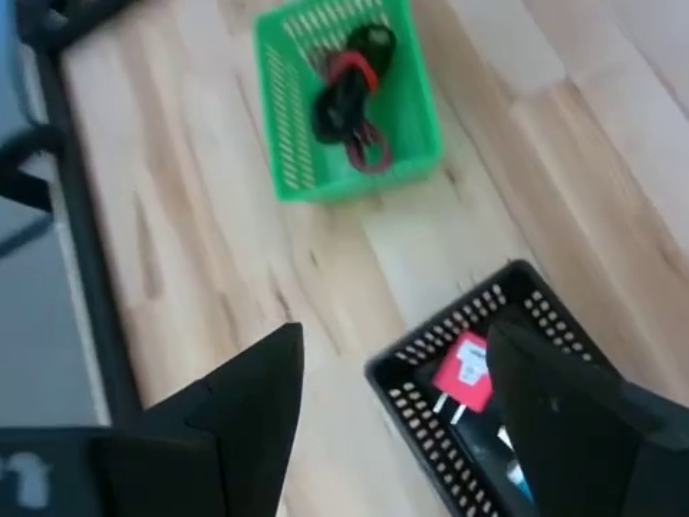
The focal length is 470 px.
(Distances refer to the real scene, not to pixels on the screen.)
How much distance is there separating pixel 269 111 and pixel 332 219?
9.1 cm

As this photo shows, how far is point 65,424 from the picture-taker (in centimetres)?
147.4

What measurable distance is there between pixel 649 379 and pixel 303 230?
255 millimetres

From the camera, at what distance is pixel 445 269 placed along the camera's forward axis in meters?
0.326

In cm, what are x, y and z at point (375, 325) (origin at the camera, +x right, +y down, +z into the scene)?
(2.3, 4.8, 33.5)

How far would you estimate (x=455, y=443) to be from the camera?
28.9 centimetres

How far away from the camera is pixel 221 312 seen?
1.245 feet

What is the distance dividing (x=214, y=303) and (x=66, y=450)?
35.9cm

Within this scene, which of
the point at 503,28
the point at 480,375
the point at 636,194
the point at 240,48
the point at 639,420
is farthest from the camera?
the point at 240,48

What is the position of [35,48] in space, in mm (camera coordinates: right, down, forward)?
(-331, -226, 505)

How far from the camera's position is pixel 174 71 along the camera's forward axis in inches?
17.84

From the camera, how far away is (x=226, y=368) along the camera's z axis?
0.080 meters

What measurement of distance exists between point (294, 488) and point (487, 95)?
12.53 inches

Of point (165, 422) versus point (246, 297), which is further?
point (246, 297)

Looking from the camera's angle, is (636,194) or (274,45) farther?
(274,45)

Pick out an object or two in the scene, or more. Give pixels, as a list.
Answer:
- black-and-red cord (356, 86)

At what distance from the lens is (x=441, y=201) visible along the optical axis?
0.336 m

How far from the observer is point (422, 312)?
32.6cm
